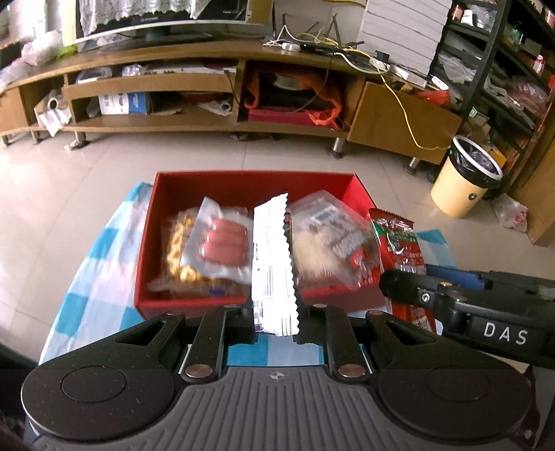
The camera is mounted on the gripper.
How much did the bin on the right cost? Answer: I can't tell its price from a photo.
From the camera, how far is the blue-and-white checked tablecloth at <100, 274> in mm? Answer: 270 mm.
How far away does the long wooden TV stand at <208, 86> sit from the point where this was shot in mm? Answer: 688 mm.
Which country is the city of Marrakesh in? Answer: Morocco.
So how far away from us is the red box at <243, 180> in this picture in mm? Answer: 337 mm.
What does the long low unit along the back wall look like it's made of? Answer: It looks like it's made of wood.
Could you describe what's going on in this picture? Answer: A black gripper reaches in from the bottom, over a table with a red box holding several plastic-wrapped packages. Behind it is a tiled floor, a low wooden unit with a screen and cables on top, and a bin beside dark shelves on the right.
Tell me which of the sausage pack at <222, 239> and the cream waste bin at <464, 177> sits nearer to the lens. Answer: The sausage pack.
